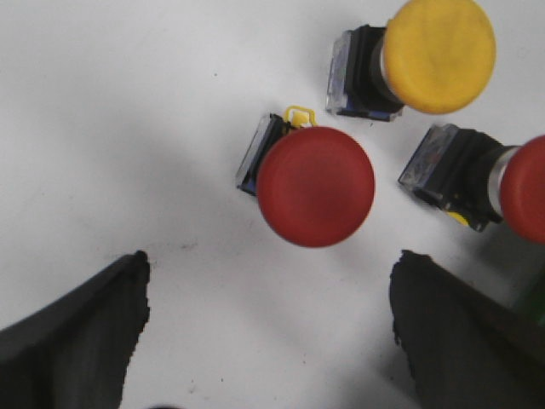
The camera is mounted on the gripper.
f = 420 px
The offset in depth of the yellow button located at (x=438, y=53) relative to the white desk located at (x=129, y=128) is -5.7 cm.
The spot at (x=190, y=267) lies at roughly 20.3 cm from the camera.
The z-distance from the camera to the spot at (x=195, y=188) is 19.9 cm.
